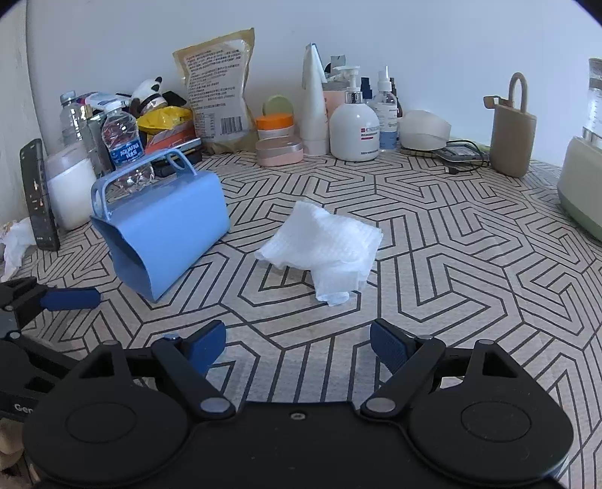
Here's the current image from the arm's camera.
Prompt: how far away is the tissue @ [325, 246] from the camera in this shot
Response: 176 mm

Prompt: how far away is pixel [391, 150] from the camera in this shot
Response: 380 mm

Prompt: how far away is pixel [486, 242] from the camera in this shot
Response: 202 mm

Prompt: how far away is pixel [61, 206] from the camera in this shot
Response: 274 mm

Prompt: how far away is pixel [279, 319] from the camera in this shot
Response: 165 mm

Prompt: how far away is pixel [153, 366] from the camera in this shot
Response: 78 mm

